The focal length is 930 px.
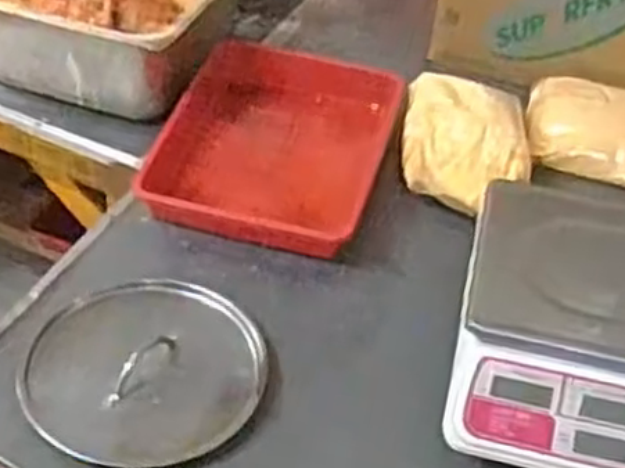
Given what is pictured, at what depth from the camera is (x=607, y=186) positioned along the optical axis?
125.0 cm

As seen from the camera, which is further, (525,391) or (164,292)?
(164,292)

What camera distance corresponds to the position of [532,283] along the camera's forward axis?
36.23 inches

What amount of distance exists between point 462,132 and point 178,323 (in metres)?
0.444

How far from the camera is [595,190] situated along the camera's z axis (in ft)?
4.090

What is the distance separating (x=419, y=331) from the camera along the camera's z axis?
959 millimetres

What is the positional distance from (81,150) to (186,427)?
51.3cm

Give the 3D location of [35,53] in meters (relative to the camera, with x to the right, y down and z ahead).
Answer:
(-0.369, -0.240, 1.223)

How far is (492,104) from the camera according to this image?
1.192 meters

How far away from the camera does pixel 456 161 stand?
1162mm

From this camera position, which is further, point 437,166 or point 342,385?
point 437,166

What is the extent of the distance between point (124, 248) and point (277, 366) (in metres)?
0.246

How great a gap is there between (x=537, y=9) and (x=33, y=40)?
66.0 centimetres

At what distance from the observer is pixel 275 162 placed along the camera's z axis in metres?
1.237

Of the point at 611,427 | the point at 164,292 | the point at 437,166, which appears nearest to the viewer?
the point at 611,427

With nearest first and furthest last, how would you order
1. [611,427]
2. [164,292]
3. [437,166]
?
1. [611,427]
2. [164,292]
3. [437,166]

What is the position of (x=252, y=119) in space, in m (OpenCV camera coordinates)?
(-0.082, -0.154, 1.270)

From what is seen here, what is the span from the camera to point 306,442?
0.876m

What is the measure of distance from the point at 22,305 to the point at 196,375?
0.217 m

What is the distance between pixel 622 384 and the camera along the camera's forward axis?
86.7 centimetres

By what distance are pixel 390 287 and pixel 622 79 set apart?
467mm

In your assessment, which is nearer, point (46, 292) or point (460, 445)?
point (460, 445)

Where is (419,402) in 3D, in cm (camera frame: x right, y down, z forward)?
(10.2, 16.3, 89.7)
